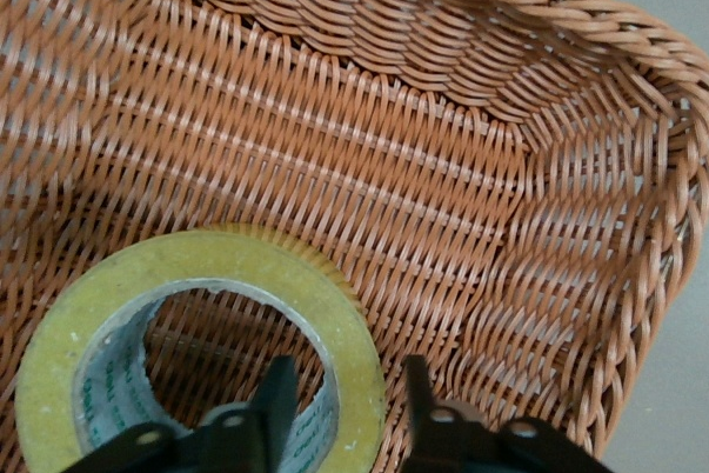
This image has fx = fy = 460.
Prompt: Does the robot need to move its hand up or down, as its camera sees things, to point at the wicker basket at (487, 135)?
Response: Up

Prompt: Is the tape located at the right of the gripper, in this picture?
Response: Nope

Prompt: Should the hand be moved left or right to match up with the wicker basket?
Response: Right

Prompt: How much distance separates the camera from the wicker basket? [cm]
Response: 19.5cm

